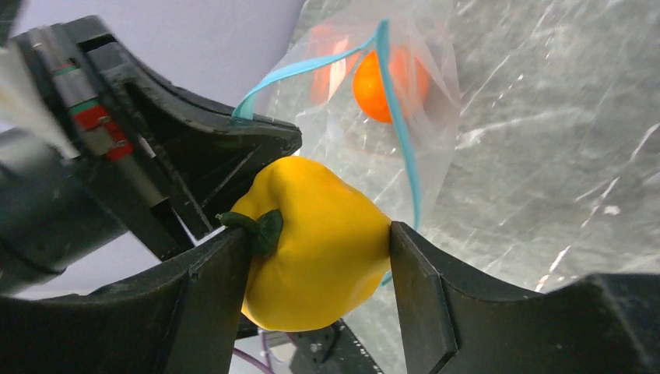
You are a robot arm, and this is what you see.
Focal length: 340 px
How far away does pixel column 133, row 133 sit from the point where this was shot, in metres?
0.111 metres

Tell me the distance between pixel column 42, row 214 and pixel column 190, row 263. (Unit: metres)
0.072 metres

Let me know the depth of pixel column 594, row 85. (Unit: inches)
9.8 inches

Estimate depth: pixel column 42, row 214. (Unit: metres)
0.120 metres

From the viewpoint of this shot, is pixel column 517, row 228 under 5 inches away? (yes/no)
No

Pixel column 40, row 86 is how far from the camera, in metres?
0.103 metres

